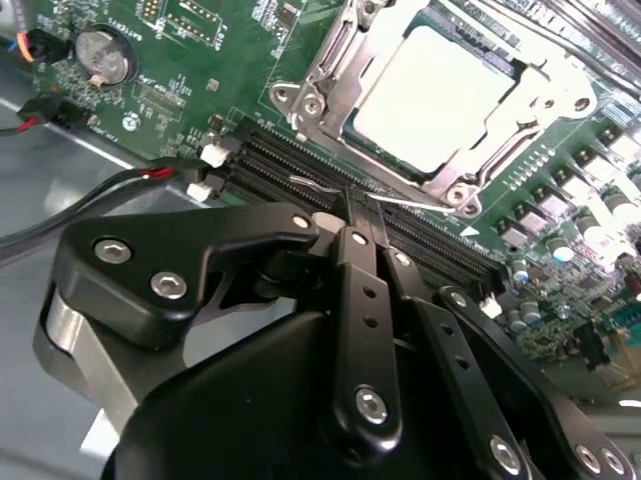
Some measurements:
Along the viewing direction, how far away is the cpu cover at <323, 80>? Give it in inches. Around 5.6 in.
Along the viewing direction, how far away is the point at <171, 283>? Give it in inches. Around 2.9 in.
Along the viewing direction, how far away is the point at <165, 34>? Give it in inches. Around 5.8 in.
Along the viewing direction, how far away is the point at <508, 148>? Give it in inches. Around 5.8 in.
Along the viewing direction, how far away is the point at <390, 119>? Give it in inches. Around 5.7 in.
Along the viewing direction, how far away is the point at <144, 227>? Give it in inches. Around 3.3 in.
